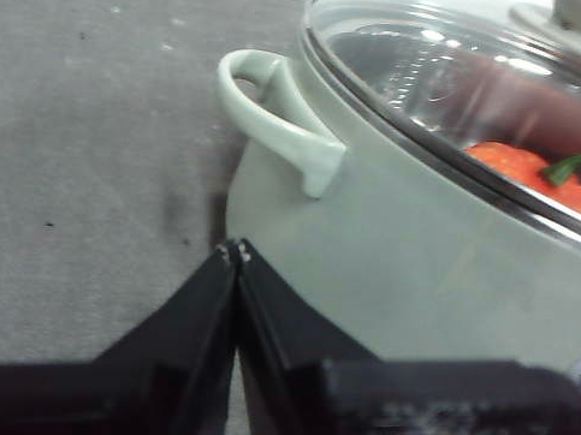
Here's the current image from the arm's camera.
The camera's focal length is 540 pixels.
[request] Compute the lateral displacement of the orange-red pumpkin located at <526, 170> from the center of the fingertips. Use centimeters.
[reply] It's 13.9 centimeters right.
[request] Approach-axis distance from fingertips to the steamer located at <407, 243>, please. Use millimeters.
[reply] 42 millimeters in the pointing direction.
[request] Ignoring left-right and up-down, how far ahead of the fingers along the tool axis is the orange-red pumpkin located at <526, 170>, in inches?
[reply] 5.0 inches from the fingertips.
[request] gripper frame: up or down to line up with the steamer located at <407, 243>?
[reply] Move down.
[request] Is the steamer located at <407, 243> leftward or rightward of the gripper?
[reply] It's right for the steamer located at <407, 243>.
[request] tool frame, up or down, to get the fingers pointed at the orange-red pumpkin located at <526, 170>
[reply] Move down.
